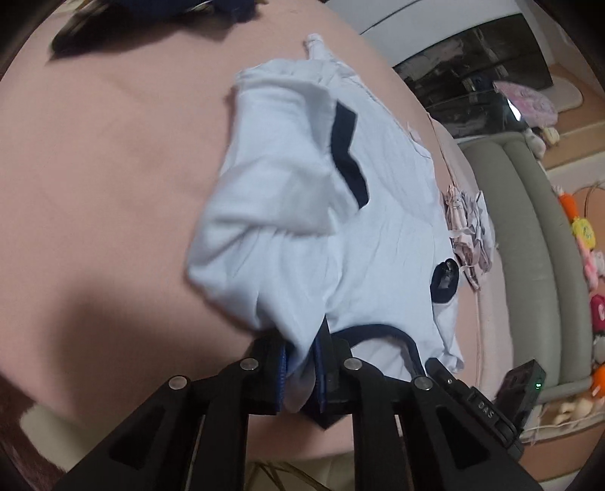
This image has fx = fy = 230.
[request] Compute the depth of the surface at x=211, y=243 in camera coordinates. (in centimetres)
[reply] Estimated at 10.2 centimetres.
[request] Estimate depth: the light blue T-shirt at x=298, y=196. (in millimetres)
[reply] 135 millimetres from the camera.
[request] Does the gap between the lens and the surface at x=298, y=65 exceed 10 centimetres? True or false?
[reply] true
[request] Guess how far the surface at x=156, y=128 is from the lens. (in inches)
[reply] Depth: 3.8 inches.
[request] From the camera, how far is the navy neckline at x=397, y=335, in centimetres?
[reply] That's 18.3 centimetres.
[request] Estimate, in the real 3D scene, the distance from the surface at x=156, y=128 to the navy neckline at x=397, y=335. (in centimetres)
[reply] It's about 23.2 centimetres.
